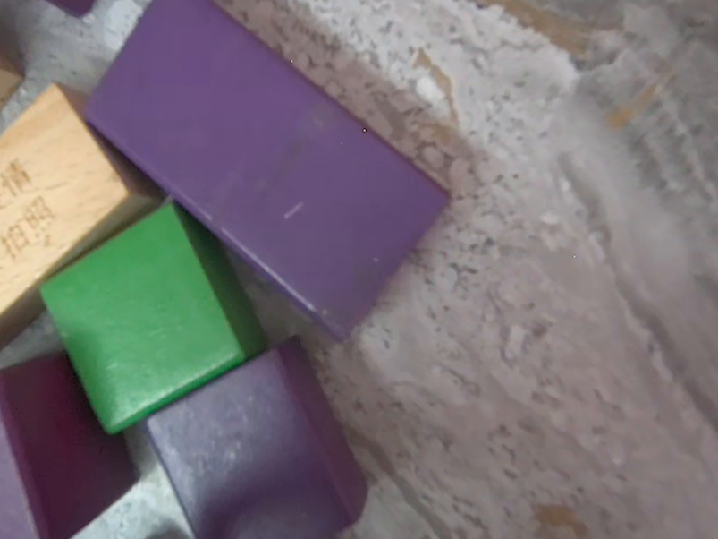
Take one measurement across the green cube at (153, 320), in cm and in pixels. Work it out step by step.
Physical size ≈ 2.9 cm
Edge pixels: (108, 240), (193, 391)
Apparent size = √((193 − 108)² + (391 − 240)²) = 173 px
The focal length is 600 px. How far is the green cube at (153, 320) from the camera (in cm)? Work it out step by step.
Distance from the camera = focal length × physical size ÷ apparent size = 600 × 2.9 ÷ 173 = 10.1 cm
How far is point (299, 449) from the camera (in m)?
0.102
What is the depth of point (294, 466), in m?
0.102
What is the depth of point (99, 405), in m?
0.110
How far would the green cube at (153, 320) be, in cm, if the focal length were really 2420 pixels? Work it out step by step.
Distance from the camera = focal length × physical size ÷ apparent size = 2420 × 2.9 ÷ 173 = 40.6 cm
